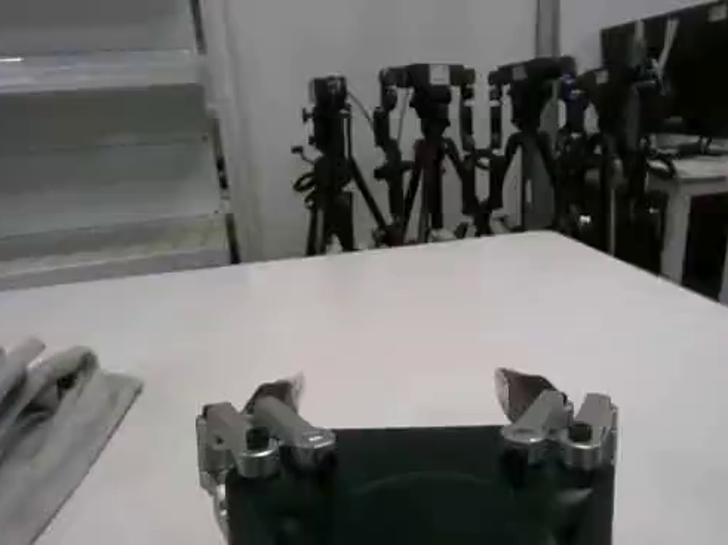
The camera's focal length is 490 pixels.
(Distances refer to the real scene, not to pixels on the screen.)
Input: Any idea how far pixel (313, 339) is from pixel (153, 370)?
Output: 5.2 inches
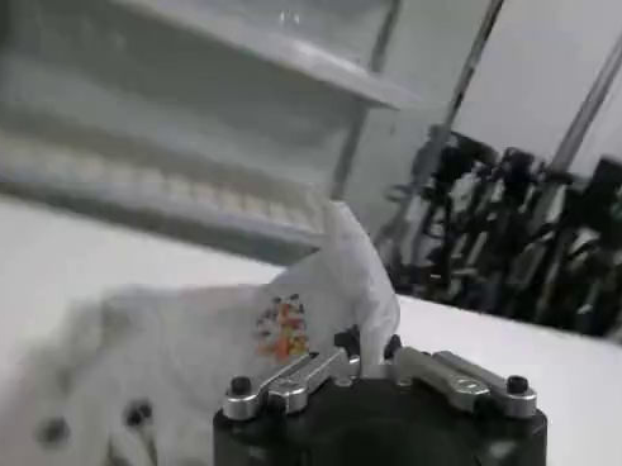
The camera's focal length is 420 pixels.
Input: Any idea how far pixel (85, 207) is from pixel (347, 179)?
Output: 28.9 inches
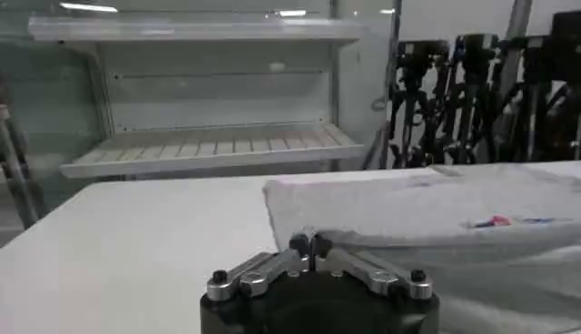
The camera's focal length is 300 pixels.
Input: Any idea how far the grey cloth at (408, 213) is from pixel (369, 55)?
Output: 25.2 inches
